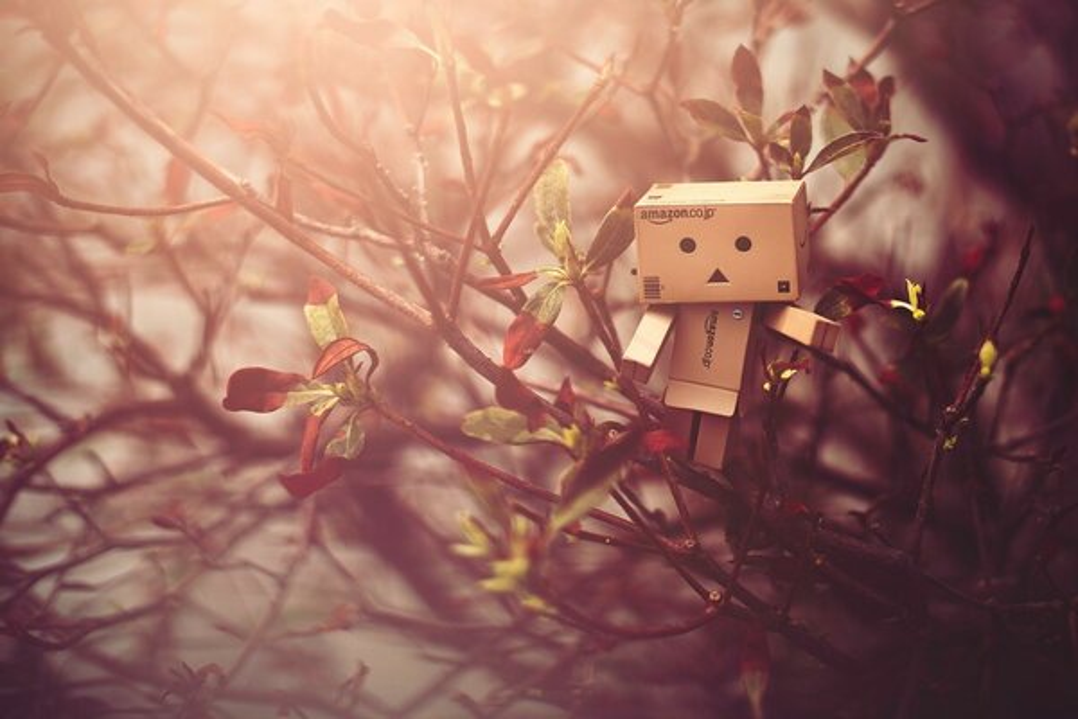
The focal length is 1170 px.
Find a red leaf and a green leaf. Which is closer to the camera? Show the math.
Red leaf: pixel (259, 389), depth ~ 30.9 cm
Green leaf: pixel (592, 480), depth ~ 27.3 cm
Depths: 27.3 < 30.9
Answer: green leaf
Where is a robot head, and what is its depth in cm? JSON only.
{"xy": [721, 241], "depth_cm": 31.7}
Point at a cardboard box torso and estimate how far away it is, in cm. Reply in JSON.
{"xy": [708, 356], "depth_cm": 33.5}
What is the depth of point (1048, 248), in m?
0.440
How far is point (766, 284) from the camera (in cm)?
31.9
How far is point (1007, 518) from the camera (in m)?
0.414
